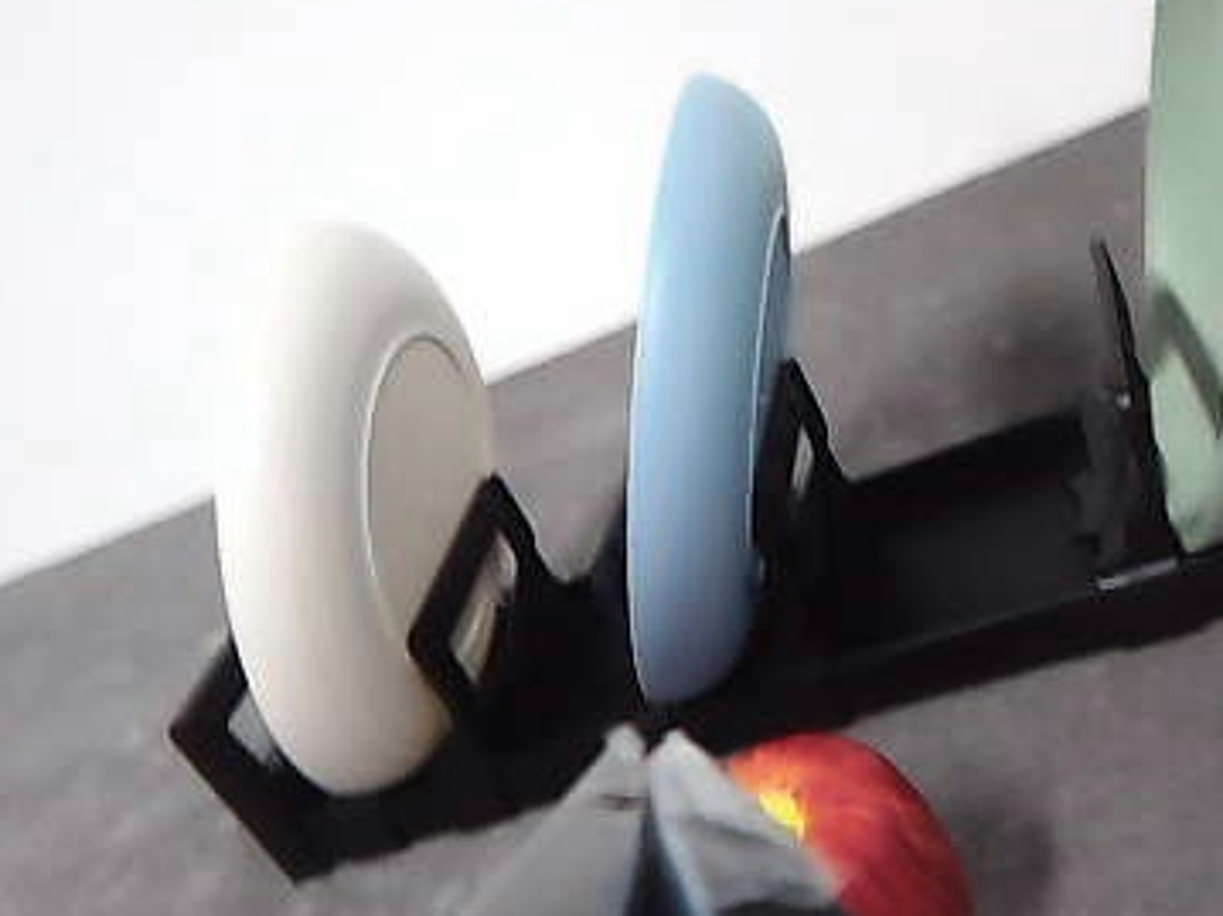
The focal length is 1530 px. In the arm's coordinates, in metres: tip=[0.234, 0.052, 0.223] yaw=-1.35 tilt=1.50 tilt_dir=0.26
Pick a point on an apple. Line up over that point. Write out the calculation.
Apple: at (870, 853)
Spot straight below the gripper: below the image
Gap right in the image ≈ -0.015 m
Gap up in the image ≈ 0.163 m
Image right, in the arm's axes = (cos(yaw), sin(yaw)) = (cos(-1.35), sin(-1.35)) = (0.219, -0.976)
Image up, in the arm's axes = (-sin(yaw), cos(yaw)) = (0.976, 0.219)
Move = gap right × image right + gap up × image up = -0.015 × (0.219, -0.976) + 0.163 × (0.976, 0.219) = (0.156, 0.050) m
Goal = tip + move = (0.234, 0.052) + (0.156, 0.050) = (0.390, 0.102) m
Distance to move = √(0.156² + 0.050²) = 0.164 m
Lined up before the move (within 0.02 m)? 0.164 ≥ 0.02, so no
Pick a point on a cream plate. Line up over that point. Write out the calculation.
Cream plate: at (345, 512)
Spot straight below the gripper: below the image
Gap right in the image ≈ -0.136 m
Gap up in the image ≈ 0.302 m
Image right, in the arm's axes = (cos(yaw), sin(yaw)) = (cos(-1.35), sin(-1.35)) = (0.219, -0.976)
Image up, in the arm's axes = (-sin(yaw), cos(yaw)) = (0.976, 0.219)
Move = gap right × image right + gap up × image up = -0.136 × (0.219, -0.976) + 0.302 × (0.976, 0.219) = (0.265, 0.199) m
Goal = tip + move = (0.234, 0.052) + (0.265, 0.199) = (0.499, 0.251) m
Distance to move = √(0.265² + 0.199²) = 0.331 m
Lined up before the move (within 0.02 m)? 0.331 ≥ 0.02, so no
